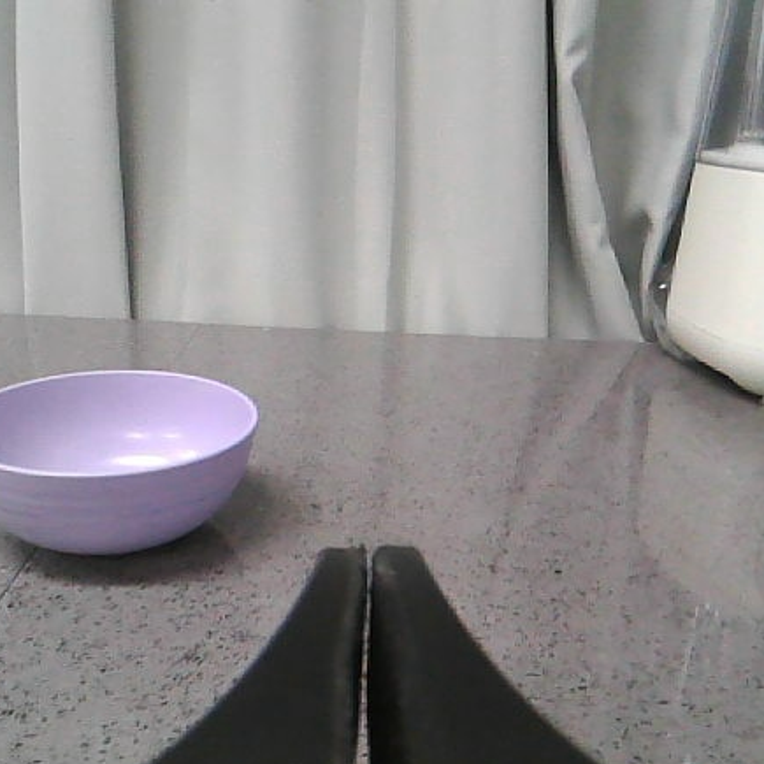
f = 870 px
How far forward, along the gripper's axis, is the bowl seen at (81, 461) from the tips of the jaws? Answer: About 11.8 in.
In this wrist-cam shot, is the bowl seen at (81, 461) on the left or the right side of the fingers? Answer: Left.
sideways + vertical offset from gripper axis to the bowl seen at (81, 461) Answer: 5.7 in to the left, 4.7 in down.
